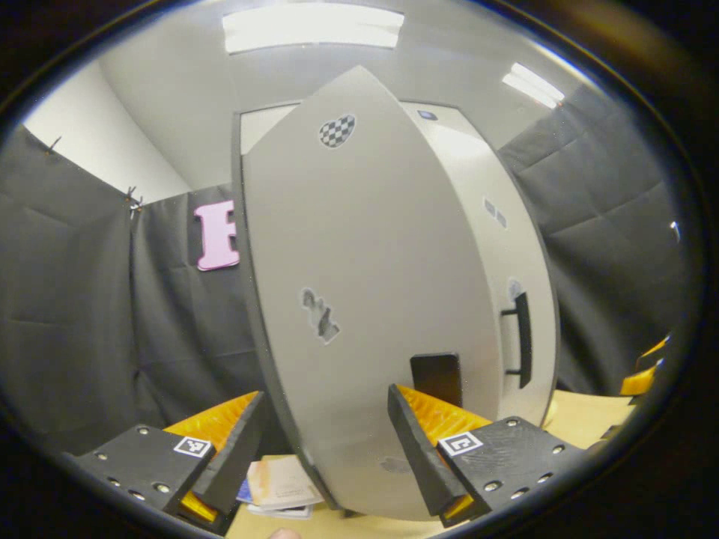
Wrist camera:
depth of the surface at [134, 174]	927 mm.
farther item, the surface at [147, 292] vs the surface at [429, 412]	The surface at [147, 292].
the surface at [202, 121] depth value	1236 mm.
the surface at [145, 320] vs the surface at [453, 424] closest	The surface at [453, 424].
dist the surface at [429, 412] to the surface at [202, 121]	2205 mm.
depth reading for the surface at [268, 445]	616 mm.
